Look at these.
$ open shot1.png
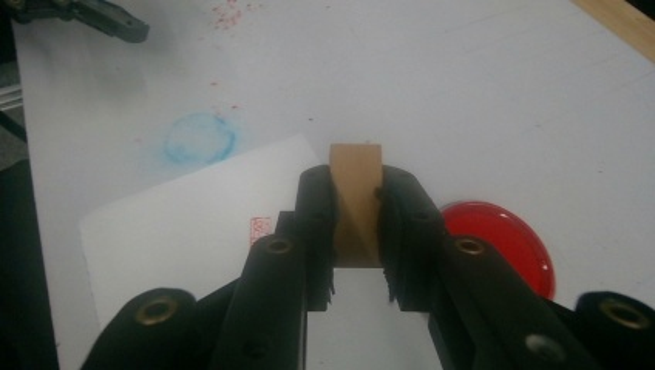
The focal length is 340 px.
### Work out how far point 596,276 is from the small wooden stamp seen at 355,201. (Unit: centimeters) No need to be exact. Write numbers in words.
twenty centimetres

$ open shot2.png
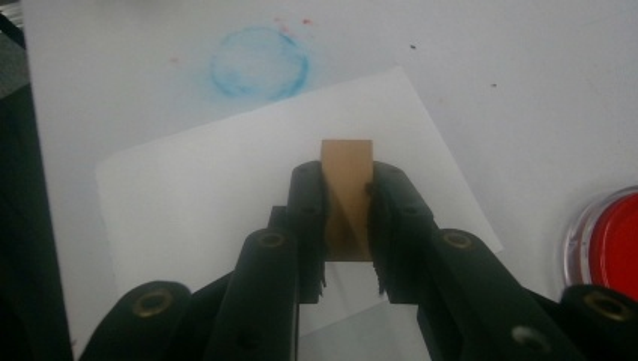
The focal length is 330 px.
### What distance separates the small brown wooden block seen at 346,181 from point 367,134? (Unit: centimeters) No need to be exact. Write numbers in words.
six centimetres

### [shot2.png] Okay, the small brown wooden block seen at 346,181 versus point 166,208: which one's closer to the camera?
the small brown wooden block seen at 346,181

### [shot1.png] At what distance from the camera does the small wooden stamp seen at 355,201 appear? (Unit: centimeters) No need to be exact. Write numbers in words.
ten centimetres

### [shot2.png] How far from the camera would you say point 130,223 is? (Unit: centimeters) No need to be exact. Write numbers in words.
thirteen centimetres

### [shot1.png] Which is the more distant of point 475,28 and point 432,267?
point 475,28

